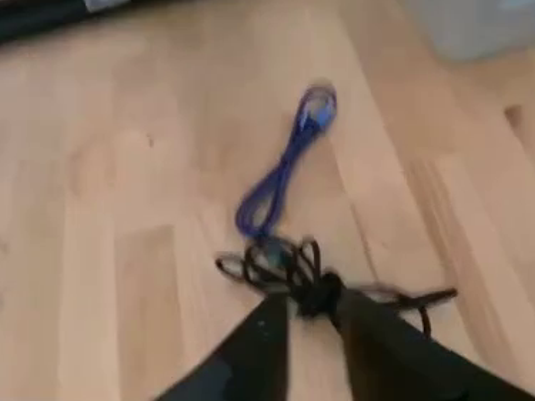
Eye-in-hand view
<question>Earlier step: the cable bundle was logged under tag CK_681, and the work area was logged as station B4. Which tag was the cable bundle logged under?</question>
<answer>The cable bundle was logged under tag CK_681.</answer>
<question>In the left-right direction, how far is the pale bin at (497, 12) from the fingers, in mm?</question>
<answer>165 right</answer>
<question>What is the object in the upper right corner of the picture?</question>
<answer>It is a pale grey, translucent-looking container, only partly in view.</answer>
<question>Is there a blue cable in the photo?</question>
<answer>Yes, a bundled blue cable is lying on the surface.</answer>
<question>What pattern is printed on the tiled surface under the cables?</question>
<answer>The surface isn't tiled; it is made of light wooden boards.</answer>
